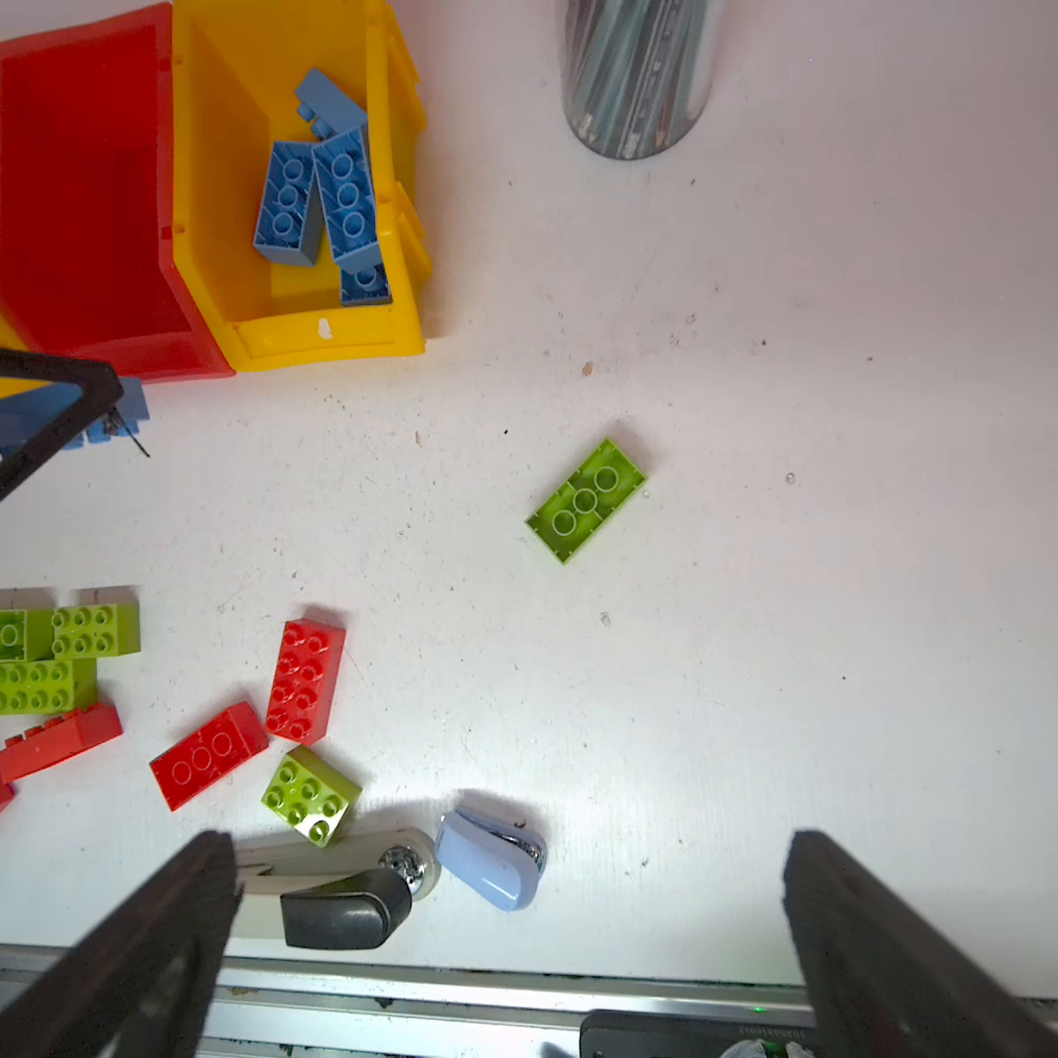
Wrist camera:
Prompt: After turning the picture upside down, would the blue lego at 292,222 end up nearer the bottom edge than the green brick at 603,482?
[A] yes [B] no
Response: A

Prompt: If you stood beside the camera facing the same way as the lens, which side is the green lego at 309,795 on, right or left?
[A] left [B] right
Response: A

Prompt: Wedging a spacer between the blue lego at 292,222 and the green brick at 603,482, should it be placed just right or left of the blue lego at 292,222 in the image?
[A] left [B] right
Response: B

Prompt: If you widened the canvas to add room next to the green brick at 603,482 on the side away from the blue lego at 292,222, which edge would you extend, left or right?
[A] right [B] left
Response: A

